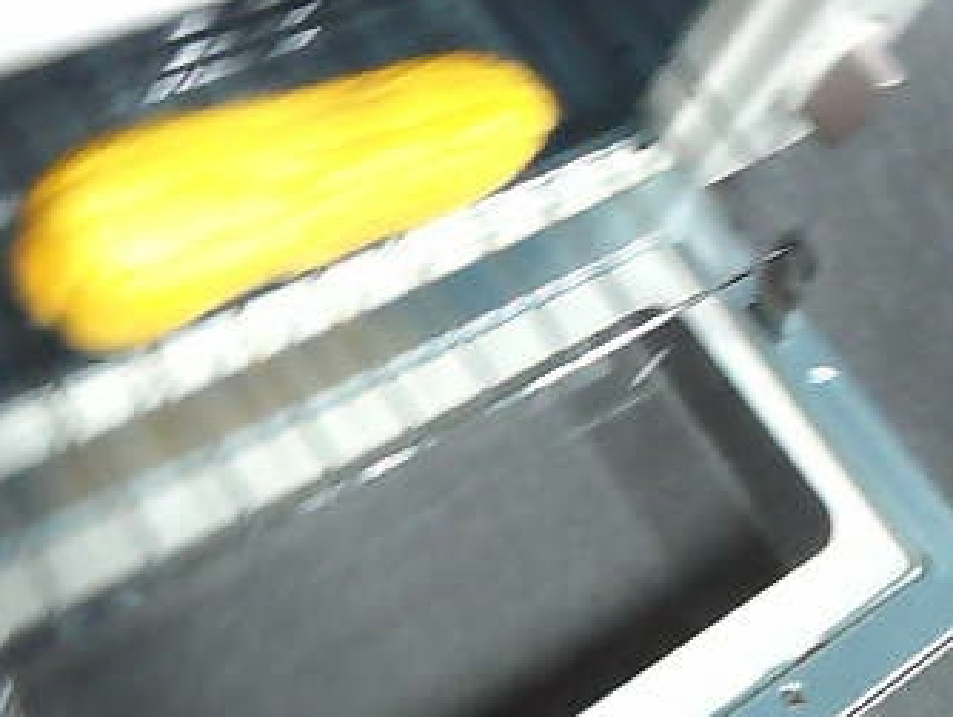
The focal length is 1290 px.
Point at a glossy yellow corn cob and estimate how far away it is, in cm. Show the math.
Position in the image: (169, 215)
Edges: (245, 100), (316, 265)
Apparent size = √((316 - 245)² + (265 - 100)²) = 180 px
Actual size ≈ 3.8 cm
Depth = focal length · actual size / apparent size = 1290 · 3.8 / 180 = 27.2 cm
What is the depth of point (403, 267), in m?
0.358
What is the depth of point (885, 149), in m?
0.494
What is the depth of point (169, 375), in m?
0.332
